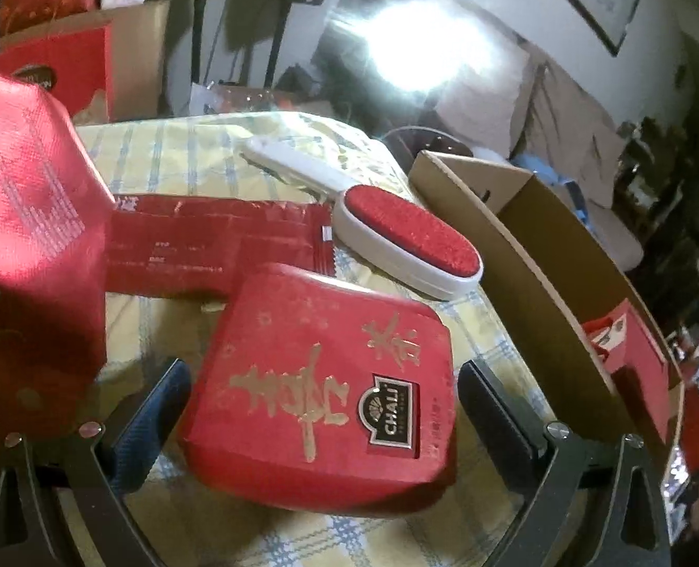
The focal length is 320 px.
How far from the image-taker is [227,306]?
92 mm

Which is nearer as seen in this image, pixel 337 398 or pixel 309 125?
pixel 337 398

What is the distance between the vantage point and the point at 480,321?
204 millimetres

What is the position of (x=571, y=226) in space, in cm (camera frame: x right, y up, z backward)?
(30.4, 7.2, -35.8)

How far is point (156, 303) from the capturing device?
0.137 m

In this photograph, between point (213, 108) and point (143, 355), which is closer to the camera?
point (143, 355)

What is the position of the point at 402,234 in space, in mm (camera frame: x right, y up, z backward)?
(32, 29, -190)

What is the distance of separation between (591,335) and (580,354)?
3.10 inches

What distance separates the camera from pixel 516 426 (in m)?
0.075

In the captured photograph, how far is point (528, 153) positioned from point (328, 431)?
132.4cm

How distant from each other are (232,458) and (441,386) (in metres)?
0.061

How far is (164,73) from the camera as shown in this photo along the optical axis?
2.203 ft

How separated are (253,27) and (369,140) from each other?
32.18 inches

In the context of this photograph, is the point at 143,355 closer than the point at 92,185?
No

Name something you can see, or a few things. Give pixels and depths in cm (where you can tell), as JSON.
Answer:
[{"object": "red tin", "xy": [321, 377], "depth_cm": 8.1}, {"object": "table", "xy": [353, 548]}]

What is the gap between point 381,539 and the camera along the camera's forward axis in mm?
104

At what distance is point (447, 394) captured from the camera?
8.9 cm

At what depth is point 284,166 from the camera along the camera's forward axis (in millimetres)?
221
